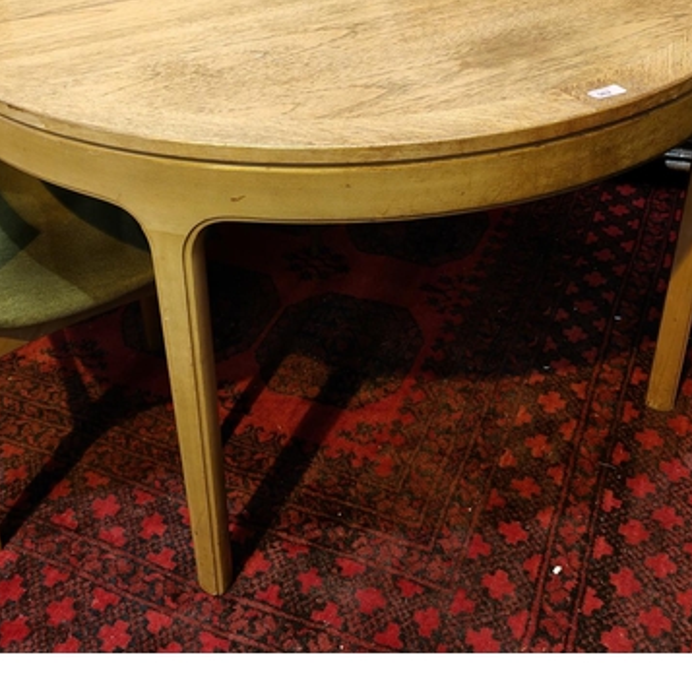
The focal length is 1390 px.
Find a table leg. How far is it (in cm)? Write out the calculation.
Location: (194, 398)
Opposite edges: (175, 235), (218, 592)
Size in pixels = sqrt((218 - 175)^2 + (592 - 235)^2) = 360 px
Real size ≈ 52.6 cm
Depth = focal length * real size / size in pixels = 1390 * 52.6 / 360 = 203.1 cm
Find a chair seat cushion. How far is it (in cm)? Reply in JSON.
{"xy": [24, 247], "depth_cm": 222.4}
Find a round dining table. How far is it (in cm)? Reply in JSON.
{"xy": [344, 70], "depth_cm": 192.9}
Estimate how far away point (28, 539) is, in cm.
234.9
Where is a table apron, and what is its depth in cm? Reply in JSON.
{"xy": [338, 183], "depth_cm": 179.4}
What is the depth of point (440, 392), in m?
2.64
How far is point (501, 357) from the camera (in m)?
2.73
